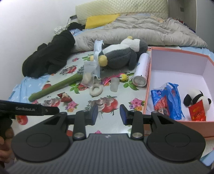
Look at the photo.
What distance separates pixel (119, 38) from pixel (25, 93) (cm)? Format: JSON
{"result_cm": 76.8}
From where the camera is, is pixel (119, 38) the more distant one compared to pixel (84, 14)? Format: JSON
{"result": false}
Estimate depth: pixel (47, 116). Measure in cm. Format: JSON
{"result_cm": 34.7}
